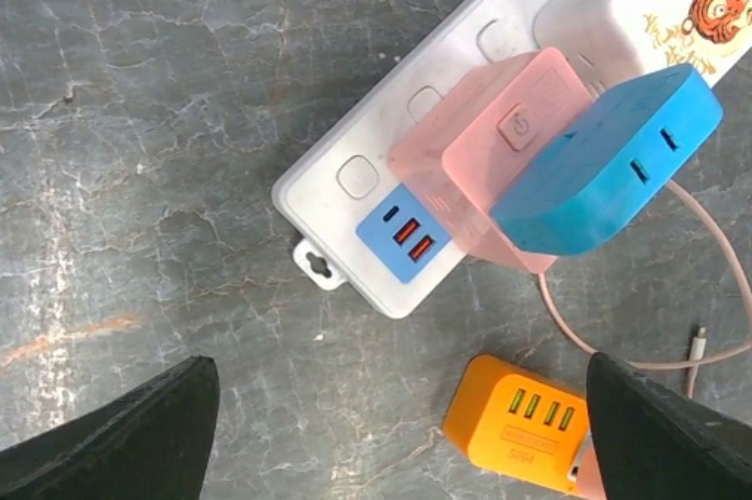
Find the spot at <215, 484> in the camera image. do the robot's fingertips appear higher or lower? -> higher
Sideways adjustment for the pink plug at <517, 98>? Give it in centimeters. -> 4.0 centimeters to the right
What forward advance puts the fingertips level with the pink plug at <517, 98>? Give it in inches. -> approximately 4.2 inches
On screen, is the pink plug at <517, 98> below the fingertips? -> no
